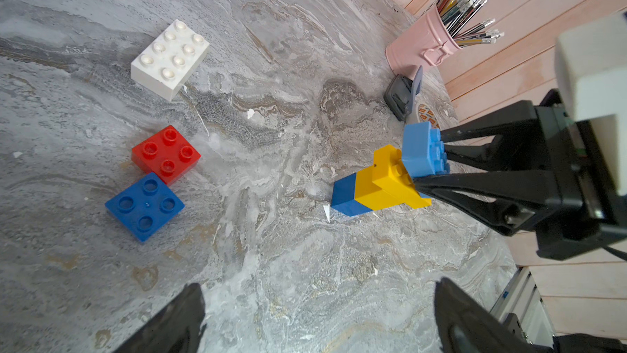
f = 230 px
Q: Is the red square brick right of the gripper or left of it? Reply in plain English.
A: The answer is left.
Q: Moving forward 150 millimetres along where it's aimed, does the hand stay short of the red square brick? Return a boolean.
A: False
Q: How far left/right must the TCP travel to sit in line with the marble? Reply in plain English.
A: It's 4 millimetres left.
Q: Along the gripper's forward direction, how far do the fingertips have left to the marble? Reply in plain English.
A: Approximately 85 millimetres.
